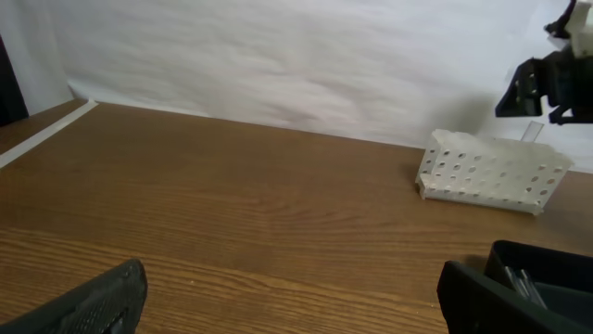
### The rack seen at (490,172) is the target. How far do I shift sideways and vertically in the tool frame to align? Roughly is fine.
27 centimetres to the right, 12 centimetres down

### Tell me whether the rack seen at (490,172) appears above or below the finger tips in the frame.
above

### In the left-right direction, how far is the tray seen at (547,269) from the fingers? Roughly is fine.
27 centimetres to the right

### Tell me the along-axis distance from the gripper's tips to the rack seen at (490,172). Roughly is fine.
about 33 centimetres

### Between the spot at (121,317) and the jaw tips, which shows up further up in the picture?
the jaw tips

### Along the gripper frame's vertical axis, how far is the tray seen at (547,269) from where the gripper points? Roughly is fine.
17 centimetres down

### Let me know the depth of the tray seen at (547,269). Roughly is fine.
about 32 centimetres

